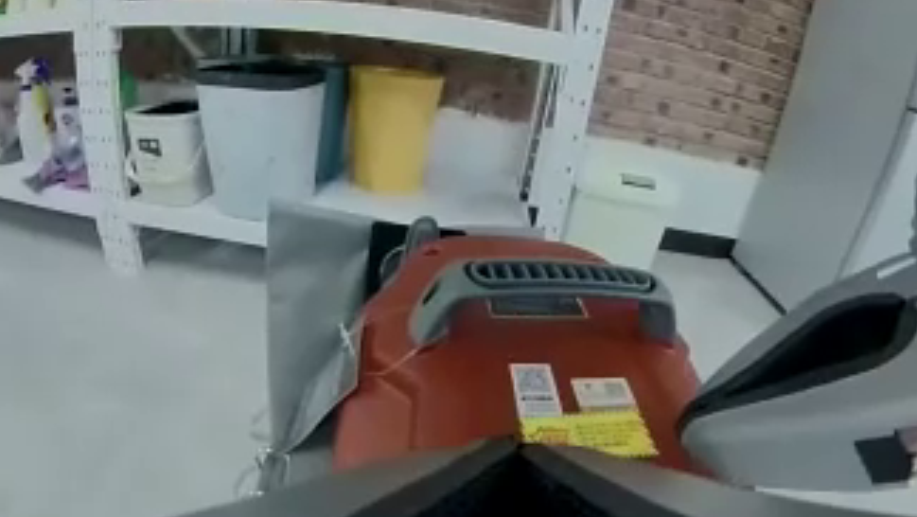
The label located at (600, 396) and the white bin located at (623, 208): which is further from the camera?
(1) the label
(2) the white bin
(2) the white bin
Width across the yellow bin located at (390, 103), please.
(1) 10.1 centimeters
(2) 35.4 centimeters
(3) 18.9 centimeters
(3) 18.9 centimeters
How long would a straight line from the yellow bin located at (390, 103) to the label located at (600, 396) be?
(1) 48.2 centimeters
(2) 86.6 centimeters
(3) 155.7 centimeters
(2) 86.6 centimeters
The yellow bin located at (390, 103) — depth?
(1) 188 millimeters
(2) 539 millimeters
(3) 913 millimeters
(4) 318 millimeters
(3) 913 millimeters
